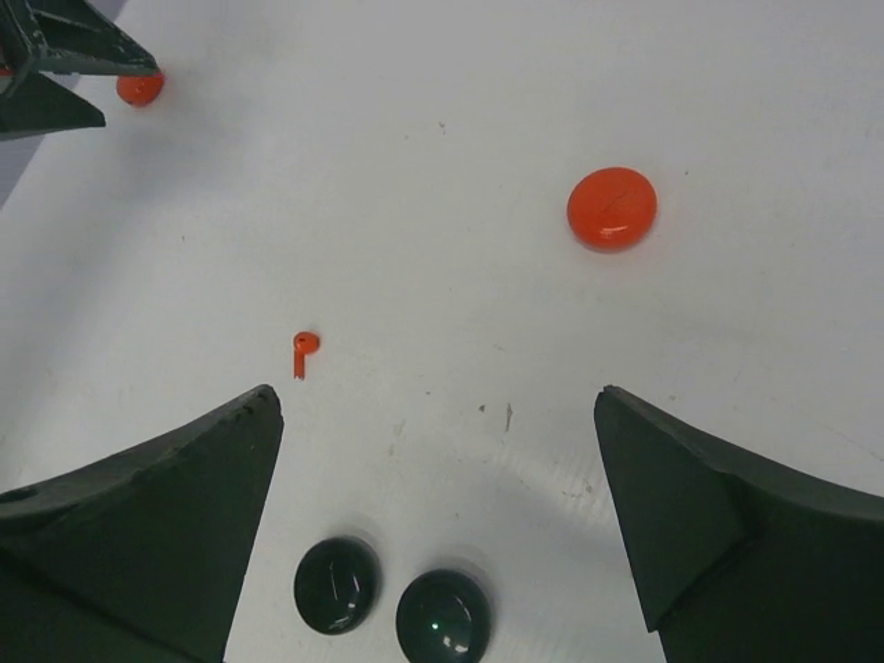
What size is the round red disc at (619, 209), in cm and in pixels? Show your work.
Physical size ~ 4.8 cm
Edges: (567, 209), (656, 209)
Apparent size = 656 - 567 = 89 px
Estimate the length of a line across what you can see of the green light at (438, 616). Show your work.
Physical size ~ 4.7 cm
Edges: (397, 616), (491, 616)
Apparent size = 491 - 397 = 94 px
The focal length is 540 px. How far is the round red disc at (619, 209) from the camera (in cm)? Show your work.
Distance from the camera = focal length * physical size / apparent size = 540 * 4.8 / 89 = 29.1 cm
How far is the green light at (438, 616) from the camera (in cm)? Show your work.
Distance from the camera = focal length * physical size / apparent size = 540 * 4.7 / 94 = 27.0 cm
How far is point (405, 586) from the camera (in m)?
0.291
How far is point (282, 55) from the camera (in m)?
0.476
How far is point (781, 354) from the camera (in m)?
0.261
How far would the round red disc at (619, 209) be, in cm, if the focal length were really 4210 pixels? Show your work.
Distance from the camera = focal length * physical size / apparent size = 4210 * 4.8 / 89 = 227.1 cm
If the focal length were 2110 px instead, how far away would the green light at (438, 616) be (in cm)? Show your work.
Distance from the camera = focal length * physical size / apparent size = 2110 * 4.7 / 94 = 105.5 cm
